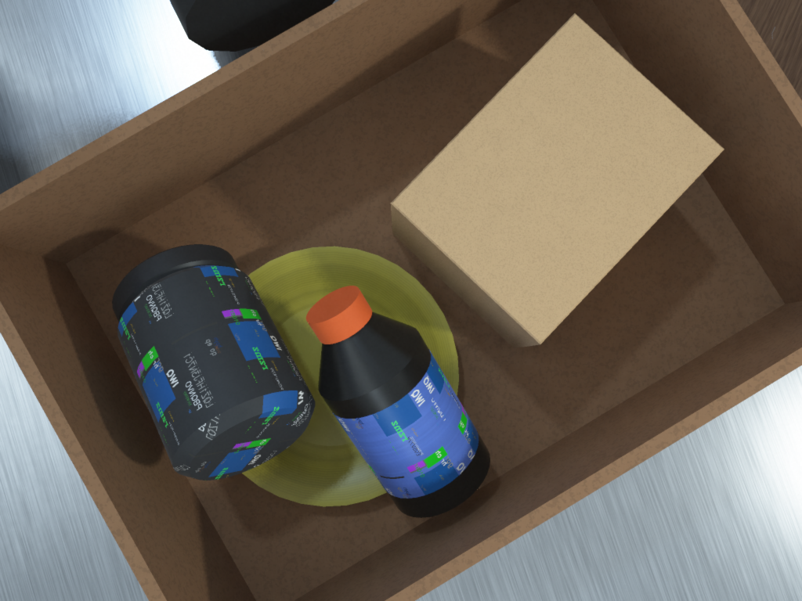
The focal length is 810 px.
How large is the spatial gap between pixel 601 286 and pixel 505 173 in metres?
0.128

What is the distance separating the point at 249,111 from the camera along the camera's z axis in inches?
17.02

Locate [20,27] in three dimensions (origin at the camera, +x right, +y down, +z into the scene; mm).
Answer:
(-241, -173, 510)

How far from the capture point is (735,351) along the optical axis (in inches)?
17.48

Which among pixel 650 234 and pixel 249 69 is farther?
pixel 650 234

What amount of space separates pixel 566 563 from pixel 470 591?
0.060 m

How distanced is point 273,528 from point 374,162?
0.757 ft

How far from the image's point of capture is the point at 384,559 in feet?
1.461

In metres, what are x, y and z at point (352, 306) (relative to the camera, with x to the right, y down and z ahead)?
(-0.023, 0.003, 0.382)

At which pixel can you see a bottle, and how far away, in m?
[396,406], 0.387 m

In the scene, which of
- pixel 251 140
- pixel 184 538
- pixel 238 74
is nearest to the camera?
pixel 238 74

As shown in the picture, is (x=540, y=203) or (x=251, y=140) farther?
(x=251, y=140)

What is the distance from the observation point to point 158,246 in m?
0.495

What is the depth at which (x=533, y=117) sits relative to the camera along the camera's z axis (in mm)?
403

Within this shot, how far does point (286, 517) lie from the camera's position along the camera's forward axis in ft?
1.582

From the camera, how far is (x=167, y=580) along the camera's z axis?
1.236 ft

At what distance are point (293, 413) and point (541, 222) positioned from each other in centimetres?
15.5

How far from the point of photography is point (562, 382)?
488 millimetres
